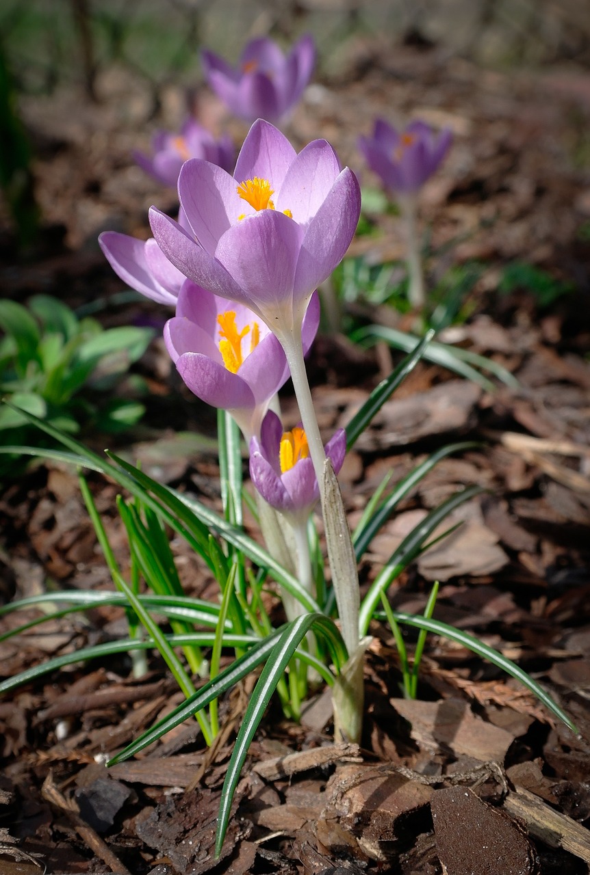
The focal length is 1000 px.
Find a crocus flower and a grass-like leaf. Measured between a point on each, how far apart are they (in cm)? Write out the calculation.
Crocus flower: at (264, 225), depth ≈ 24.3 cm
Grass-like leaf: at (264, 698), depth ≈ 27.2 cm
Offset in the image plane ≈ 12.3 cm
Depth offset = 27.2 − 24.3 = 2.9 cm
Distance = √(offset in the image plane² + depth offset²) = √(12.3² + 2.9²) = 12.6 cm
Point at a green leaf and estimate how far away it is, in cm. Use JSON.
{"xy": [490, 656], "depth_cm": 30.0}
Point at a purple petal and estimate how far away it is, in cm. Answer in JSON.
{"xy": [328, 234], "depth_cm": 25.1}
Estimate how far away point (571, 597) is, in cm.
41.7
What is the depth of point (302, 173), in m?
0.267
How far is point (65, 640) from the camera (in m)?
0.410
